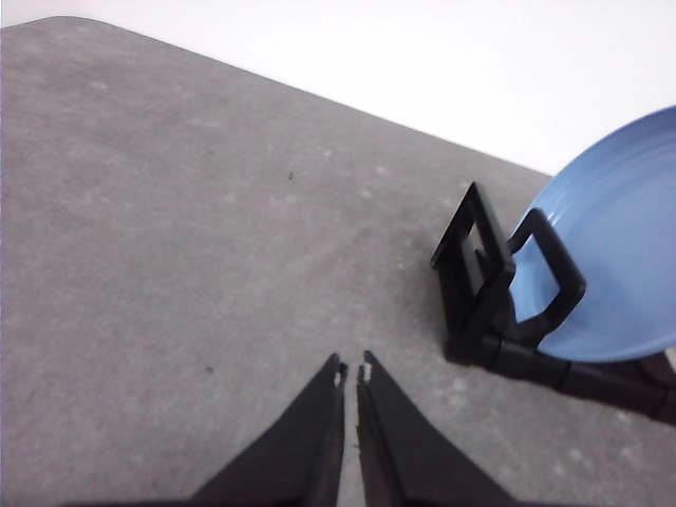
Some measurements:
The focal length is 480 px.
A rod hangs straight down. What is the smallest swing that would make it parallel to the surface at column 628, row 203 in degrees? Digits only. 20
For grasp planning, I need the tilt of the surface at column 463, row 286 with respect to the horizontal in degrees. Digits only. 88
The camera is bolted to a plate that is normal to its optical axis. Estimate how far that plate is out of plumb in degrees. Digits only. 32
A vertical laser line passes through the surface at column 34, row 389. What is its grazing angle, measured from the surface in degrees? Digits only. 90
